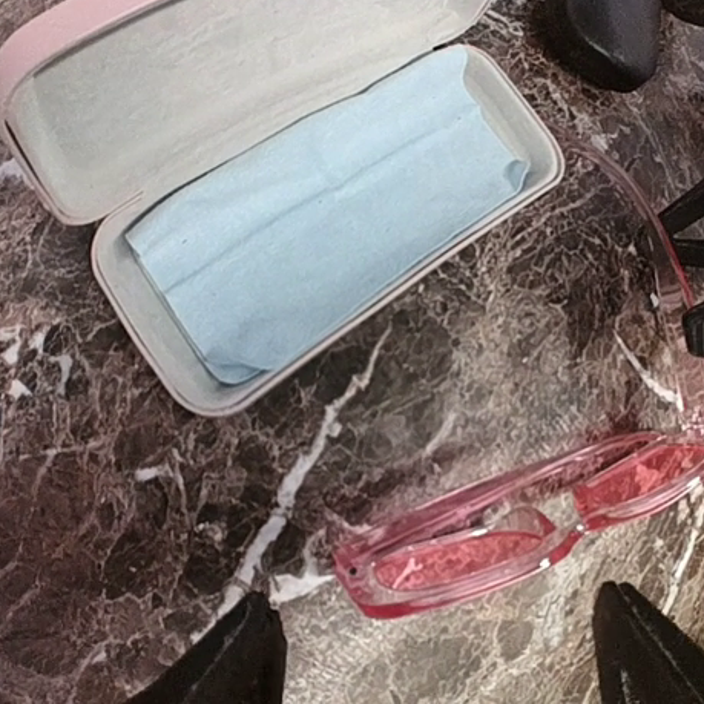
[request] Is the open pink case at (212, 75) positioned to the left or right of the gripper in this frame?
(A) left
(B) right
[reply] A
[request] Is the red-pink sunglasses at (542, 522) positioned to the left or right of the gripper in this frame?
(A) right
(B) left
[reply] A
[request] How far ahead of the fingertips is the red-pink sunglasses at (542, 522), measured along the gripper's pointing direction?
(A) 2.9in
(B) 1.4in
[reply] A
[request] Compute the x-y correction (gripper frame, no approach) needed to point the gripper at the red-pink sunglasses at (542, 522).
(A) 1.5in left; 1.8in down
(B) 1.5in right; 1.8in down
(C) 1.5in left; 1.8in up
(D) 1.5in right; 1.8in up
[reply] B
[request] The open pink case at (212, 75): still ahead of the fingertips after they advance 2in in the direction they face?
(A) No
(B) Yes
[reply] B
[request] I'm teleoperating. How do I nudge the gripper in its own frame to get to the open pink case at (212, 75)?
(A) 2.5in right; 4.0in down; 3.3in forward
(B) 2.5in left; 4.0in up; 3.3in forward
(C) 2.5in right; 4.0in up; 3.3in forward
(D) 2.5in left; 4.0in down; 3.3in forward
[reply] B
